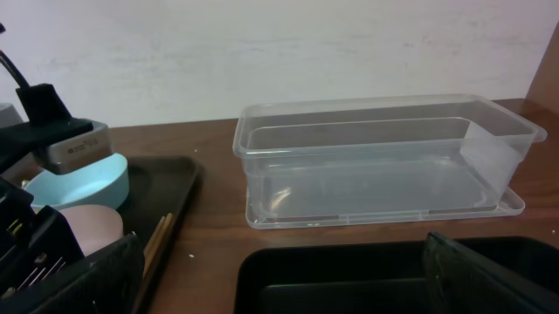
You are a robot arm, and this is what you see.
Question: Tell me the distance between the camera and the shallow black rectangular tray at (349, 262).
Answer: 254 mm.

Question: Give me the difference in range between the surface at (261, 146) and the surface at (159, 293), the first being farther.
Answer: 109 mm.

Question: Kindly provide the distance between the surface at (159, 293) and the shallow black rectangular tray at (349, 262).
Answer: 182 mm.

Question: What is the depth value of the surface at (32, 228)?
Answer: 164 mm.

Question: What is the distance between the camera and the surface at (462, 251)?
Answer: 75 mm.

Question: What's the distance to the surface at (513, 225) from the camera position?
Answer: 310 mm.

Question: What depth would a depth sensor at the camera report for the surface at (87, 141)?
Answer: 188 mm.

